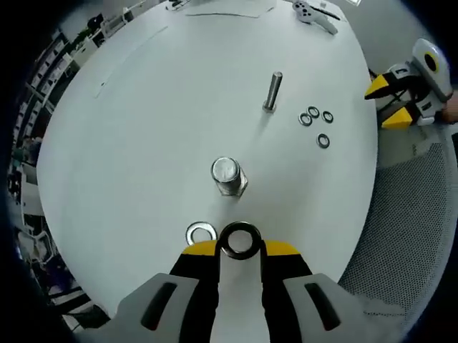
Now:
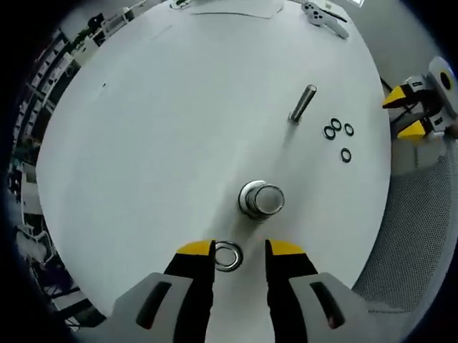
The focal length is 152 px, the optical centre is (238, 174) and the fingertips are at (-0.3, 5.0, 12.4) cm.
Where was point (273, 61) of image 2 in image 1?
[254, 56]
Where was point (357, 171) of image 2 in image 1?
[336, 158]
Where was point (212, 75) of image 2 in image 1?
[198, 72]
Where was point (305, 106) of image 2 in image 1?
[275, 94]
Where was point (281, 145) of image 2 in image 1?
[255, 132]
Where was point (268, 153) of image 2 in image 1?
[242, 139]
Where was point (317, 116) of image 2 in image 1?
[293, 105]
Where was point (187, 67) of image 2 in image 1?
[177, 66]
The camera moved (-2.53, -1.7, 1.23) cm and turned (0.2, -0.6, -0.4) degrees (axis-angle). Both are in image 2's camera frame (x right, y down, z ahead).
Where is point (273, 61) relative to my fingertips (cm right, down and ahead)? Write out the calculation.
Match in image 1: (254, 56)
Lens distortion: too large to triangulate
Estimated depth ≈ 18.9 cm
Right of the camera ≈ 5.6 cm
Down from the camera ≈ -18.1 cm
Offset = (right, down, depth) − fingertips = (5.6, -18.1, 18.9) − (-0.3, 5.0, 12.4) = (5.9, -23.1, 6.5) cm
Between the fingers? no
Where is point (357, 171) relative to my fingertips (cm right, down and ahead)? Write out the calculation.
Match in image 1: (336, 158)
Lens distortion: too large to triangulate
Estimated depth ≈ 15.5 cm
Right of the camera ≈ 15.7 cm
Down from the camera ≈ -0.3 cm
Offset = (right, down, depth) − fingertips = (15.7, -0.3, 15.5) − (-0.3, 5.0, 12.4) = (16.0, -5.3, 3.1) cm
Between the fingers? no
